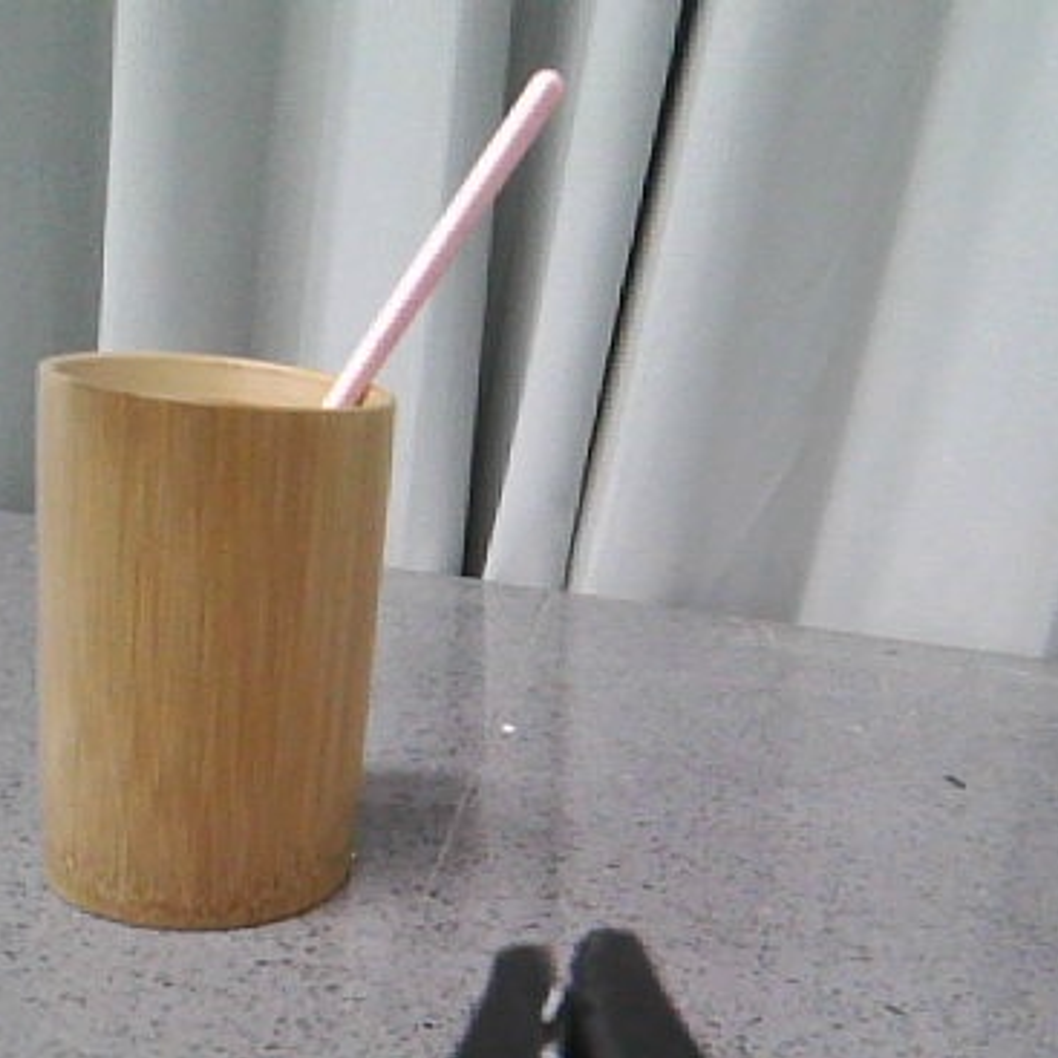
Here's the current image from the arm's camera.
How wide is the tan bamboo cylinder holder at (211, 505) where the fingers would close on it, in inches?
3.1 in
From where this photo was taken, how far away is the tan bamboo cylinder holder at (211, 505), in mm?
311 mm
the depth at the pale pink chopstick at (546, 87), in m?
0.365 m
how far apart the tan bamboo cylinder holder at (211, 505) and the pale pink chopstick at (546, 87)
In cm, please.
14.4 cm
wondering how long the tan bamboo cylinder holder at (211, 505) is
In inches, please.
5.8 in
